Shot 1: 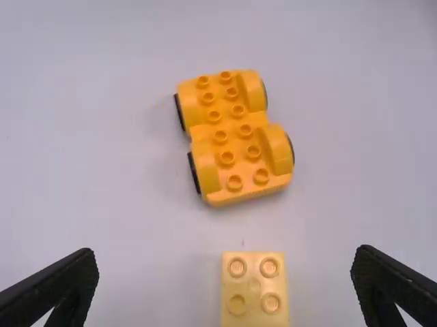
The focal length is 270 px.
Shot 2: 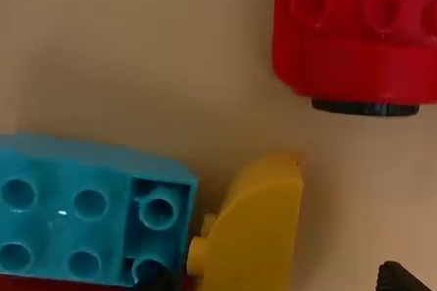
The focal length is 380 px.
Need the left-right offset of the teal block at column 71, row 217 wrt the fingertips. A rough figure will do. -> 2in to the left
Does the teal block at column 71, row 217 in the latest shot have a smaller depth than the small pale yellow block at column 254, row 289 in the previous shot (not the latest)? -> Yes
